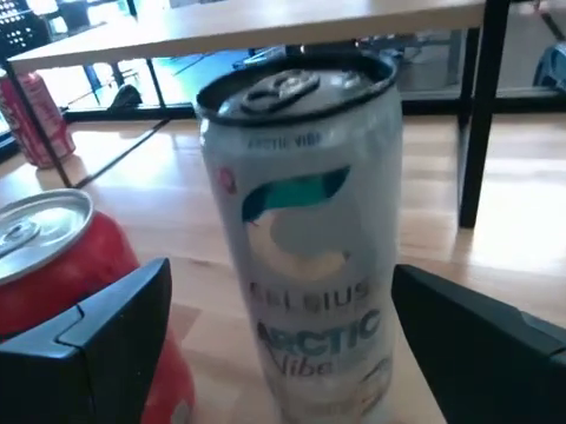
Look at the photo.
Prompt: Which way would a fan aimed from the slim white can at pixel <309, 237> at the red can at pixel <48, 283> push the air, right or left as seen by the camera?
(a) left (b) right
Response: (a)

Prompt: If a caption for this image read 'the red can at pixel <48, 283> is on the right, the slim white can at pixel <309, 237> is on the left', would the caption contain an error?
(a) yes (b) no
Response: (a)

